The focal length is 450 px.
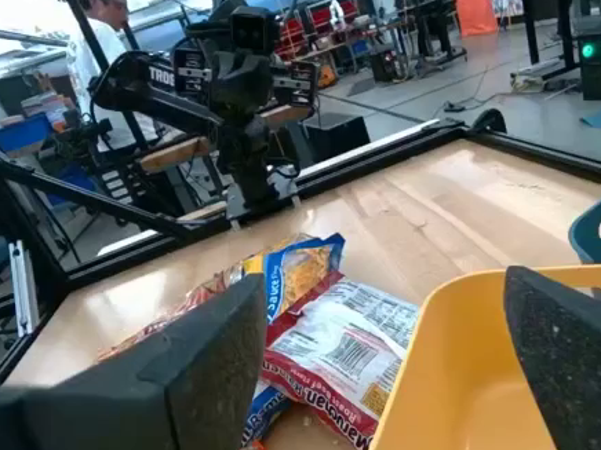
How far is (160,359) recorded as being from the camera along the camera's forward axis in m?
0.067

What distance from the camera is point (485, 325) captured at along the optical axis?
0.845 ft

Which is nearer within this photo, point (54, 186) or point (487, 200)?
point (487, 200)

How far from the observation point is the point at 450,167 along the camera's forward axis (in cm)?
65.0

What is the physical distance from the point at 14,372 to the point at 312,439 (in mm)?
444

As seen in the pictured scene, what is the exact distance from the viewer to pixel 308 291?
0.391m

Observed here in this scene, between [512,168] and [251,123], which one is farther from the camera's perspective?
[251,123]

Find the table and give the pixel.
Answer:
(201,274)

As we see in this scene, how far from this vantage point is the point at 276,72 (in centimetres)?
57.6

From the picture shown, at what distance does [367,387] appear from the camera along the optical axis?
283 millimetres

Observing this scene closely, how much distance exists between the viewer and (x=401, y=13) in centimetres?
438.8

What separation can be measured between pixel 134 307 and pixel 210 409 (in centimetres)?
57.1

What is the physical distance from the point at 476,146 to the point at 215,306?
0.688m

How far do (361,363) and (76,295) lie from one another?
0.586 meters

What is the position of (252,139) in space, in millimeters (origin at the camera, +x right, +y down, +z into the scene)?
(-70, -129, 683)

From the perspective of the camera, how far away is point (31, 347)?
24.09 inches

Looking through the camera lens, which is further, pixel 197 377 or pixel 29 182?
pixel 29 182

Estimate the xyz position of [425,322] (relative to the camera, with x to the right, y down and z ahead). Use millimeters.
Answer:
(68, 53, 237)
